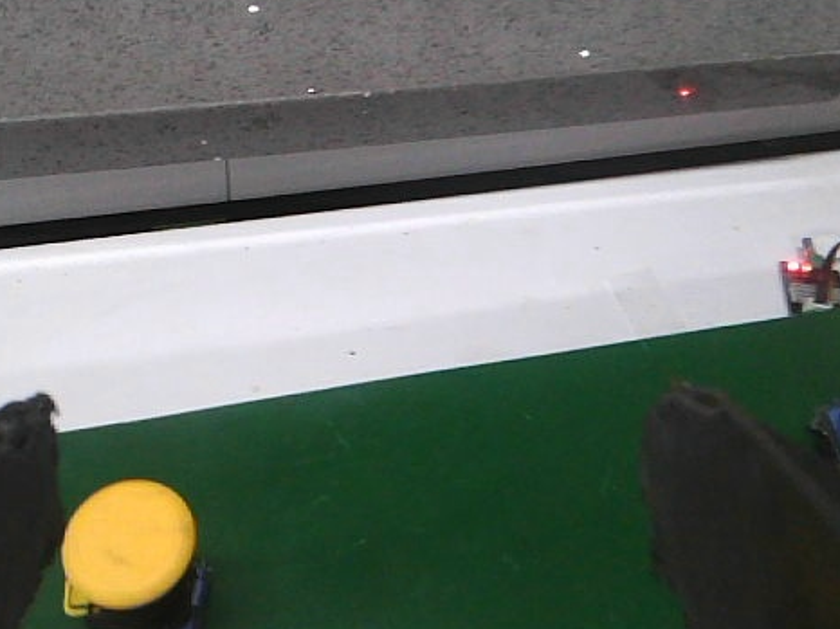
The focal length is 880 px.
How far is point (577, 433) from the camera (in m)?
0.37
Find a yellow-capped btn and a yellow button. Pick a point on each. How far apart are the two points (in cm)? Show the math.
Yellow-capped btn: at (134, 574), depth ≈ 26.1 cm
Yellow button: at (130, 537), depth ≈ 26.8 cm
Gap in the image plane ≈ 0.9 cm
Depth gap = 26.8 − 26.1 = 0.7 cm
Straight-line distance = √(gap in the image plane² + depth gap²) = √(0.9² + 0.7²) = 1.1 cm
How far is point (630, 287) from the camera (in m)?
0.51
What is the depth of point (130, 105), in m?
0.44
